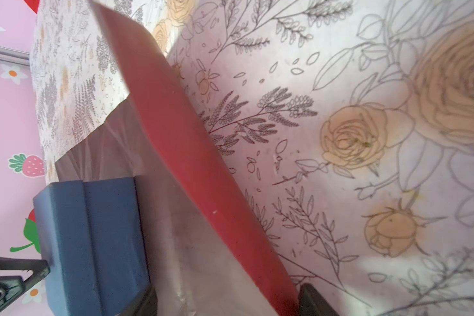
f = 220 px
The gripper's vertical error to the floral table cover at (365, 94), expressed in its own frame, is 7.4 cm up.
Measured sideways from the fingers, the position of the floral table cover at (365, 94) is 5.9 cm to the right.
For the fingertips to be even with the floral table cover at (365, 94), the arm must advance 3.3 cm.
